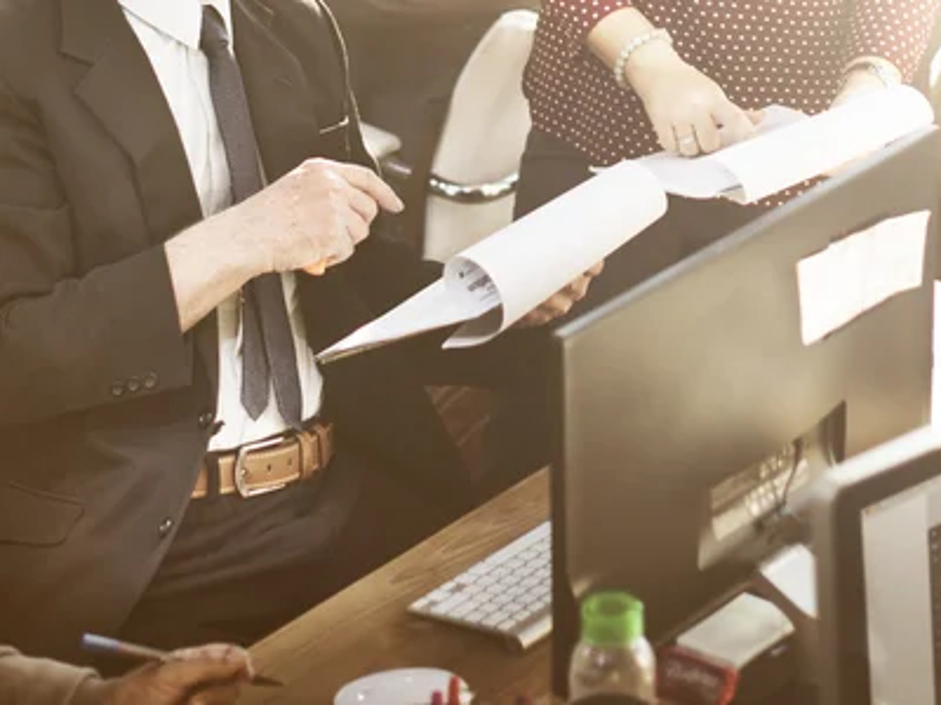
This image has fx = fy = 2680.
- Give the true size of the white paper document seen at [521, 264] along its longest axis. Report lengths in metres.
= 0.28
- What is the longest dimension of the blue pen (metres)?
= 0.13
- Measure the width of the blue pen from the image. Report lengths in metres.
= 0.01
